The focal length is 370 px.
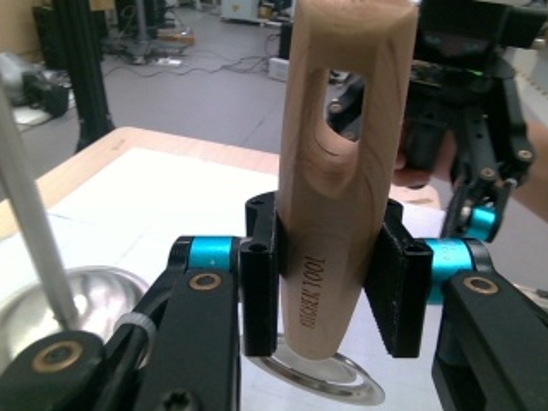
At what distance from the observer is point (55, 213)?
1.514 ft

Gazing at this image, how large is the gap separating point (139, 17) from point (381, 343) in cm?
361.5

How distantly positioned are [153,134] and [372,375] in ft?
1.855

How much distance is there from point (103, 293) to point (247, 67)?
322.9cm

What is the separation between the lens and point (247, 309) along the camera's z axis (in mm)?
82

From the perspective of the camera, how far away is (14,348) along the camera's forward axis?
305 millimetres

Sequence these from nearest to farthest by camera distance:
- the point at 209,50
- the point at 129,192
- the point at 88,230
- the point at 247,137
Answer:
the point at 88,230, the point at 129,192, the point at 247,137, the point at 209,50

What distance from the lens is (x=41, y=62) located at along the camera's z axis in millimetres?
2717

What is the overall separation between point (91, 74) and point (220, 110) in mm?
1225

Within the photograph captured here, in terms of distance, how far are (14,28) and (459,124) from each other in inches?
122.20

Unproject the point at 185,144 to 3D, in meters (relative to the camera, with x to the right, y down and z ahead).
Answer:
(-0.158, -0.109, 0.669)

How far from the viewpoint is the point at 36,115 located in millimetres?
2052

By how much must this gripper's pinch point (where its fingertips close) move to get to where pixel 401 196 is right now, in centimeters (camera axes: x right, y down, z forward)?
(18.9, -2.1, 47.0)

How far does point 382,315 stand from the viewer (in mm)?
88

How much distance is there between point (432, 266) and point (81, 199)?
1.639 ft

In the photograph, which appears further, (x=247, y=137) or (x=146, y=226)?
(x=247, y=137)

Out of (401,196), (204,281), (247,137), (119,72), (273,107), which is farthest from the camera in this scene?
(119,72)

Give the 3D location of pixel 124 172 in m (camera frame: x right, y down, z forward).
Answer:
(-0.220, -0.049, 0.551)

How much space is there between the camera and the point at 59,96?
6.800 feet

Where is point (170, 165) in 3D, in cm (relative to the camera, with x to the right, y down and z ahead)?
(-16.0, -6.2, 57.7)

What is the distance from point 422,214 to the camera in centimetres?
53.0

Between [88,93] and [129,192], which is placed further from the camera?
[88,93]

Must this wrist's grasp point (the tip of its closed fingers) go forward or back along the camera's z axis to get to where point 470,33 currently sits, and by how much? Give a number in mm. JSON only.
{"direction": "forward", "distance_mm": 64}

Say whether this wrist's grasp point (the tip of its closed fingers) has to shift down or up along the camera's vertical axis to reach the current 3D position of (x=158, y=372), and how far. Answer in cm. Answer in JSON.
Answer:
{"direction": "down", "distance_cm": 1.6}

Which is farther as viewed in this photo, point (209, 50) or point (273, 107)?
point (209, 50)

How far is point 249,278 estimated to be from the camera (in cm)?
8.0

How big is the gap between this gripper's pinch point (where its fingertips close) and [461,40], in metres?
0.140
